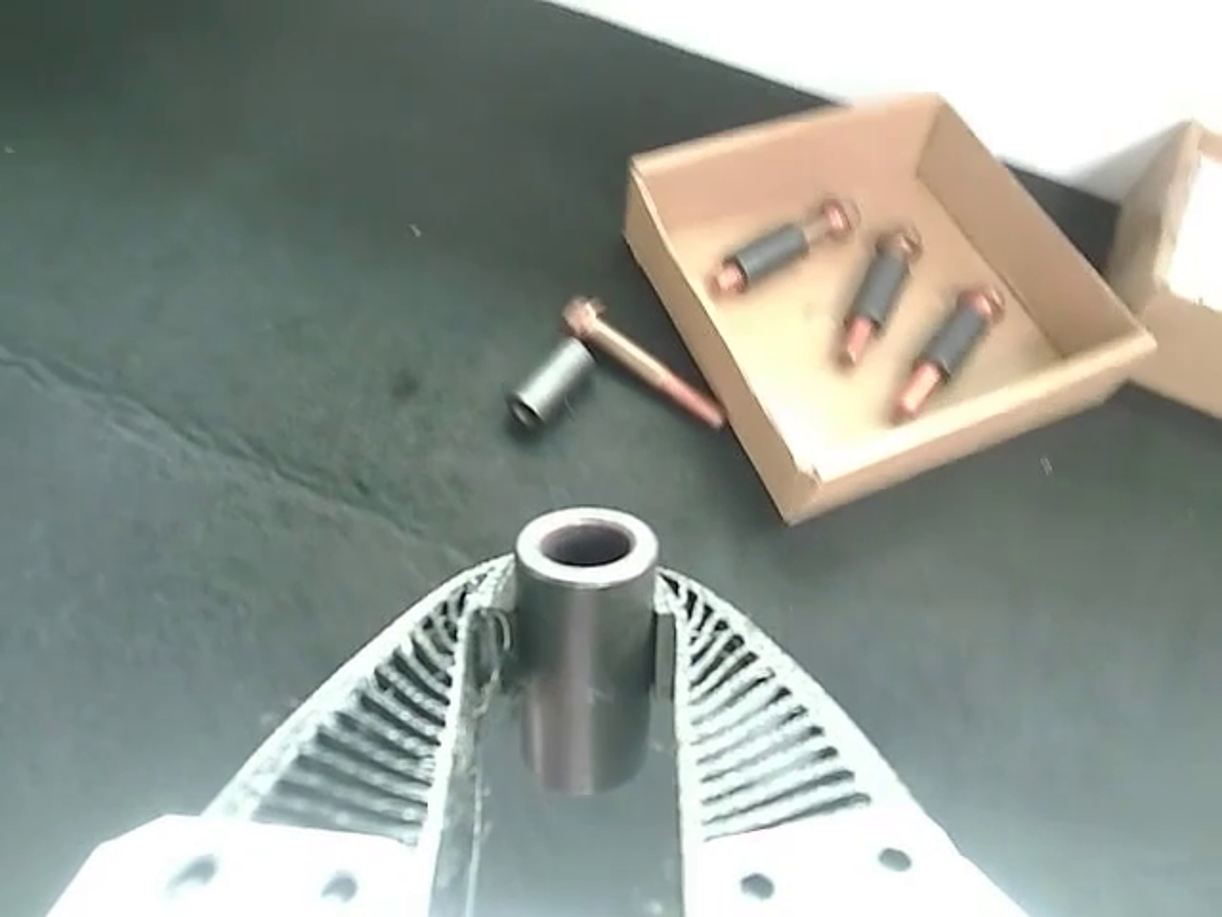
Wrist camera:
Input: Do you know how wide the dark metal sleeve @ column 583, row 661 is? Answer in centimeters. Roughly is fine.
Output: Approx. 2 centimeters.
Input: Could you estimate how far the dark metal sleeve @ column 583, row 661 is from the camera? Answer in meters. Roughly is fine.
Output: Approx. 0.12 meters.
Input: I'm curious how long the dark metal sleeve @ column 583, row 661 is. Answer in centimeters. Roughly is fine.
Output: Approx. 4 centimeters.
